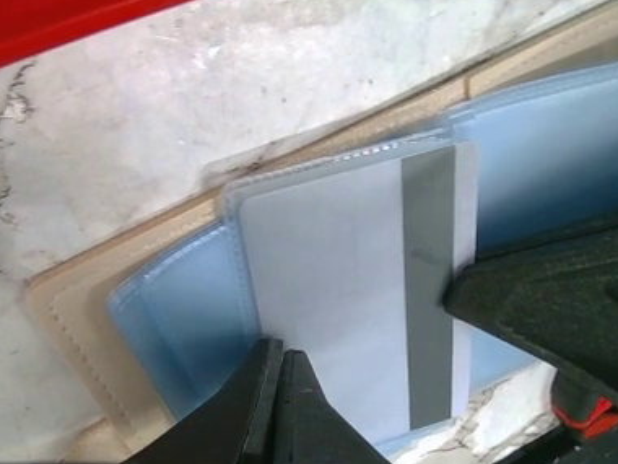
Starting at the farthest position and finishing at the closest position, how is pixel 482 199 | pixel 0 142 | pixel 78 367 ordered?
1. pixel 482 199
2. pixel 78 367
3. pixel 0 142

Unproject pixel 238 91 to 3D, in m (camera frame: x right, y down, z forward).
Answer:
(-0.013, -0.026, 0.123)

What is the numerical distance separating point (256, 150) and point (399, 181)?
3.2 centimetres

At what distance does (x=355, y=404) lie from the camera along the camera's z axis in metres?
0.167

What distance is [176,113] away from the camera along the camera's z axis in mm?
119

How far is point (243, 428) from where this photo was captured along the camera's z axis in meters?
0.090

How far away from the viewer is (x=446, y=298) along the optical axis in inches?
6.19

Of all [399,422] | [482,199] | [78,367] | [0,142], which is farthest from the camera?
[399,422]

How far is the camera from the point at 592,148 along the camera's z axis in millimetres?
159

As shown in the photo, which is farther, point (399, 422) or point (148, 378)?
point (399, 422)

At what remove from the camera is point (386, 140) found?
141 mm

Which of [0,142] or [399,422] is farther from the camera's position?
[399,422]

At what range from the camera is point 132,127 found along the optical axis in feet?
0.382

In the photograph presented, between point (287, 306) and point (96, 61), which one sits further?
point (287, 306)

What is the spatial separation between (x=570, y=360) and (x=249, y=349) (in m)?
0.076

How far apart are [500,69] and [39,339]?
4.58 inches

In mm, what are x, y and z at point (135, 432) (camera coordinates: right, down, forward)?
(-41, 47, 147)

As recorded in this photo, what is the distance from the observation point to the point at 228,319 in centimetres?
13.9

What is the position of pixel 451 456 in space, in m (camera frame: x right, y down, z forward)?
(0.051, 0.080, 0.222)

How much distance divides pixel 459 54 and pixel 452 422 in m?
0.104

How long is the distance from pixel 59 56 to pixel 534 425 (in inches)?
8.32

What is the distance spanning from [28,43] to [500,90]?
0.108m

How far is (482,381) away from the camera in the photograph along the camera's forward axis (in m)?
0.196
